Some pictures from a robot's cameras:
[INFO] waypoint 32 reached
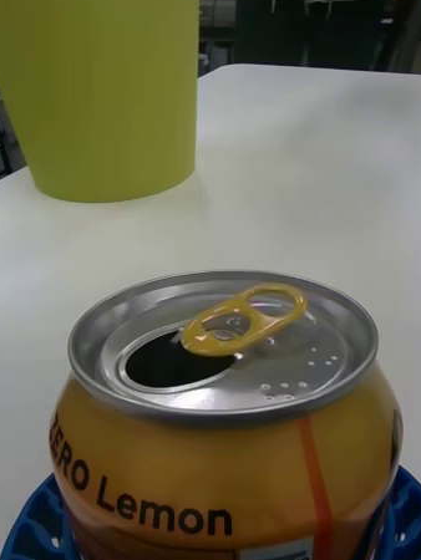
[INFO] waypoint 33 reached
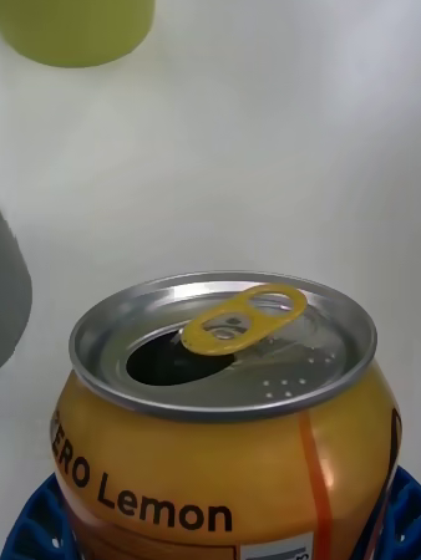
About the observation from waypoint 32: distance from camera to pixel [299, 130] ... 60 centimeters
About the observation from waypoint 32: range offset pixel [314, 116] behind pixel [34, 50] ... 28 centimeters
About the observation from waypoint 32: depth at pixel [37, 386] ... 26 centimeters
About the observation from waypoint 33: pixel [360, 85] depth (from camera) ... 51 centimeters
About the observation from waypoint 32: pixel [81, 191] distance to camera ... 44 centimeters
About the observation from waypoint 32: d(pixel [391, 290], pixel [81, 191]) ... 28 centimeters
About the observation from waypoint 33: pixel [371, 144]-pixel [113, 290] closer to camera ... Pixel [113, 290]
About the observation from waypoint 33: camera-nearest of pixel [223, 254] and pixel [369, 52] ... Pixel [223, 254]
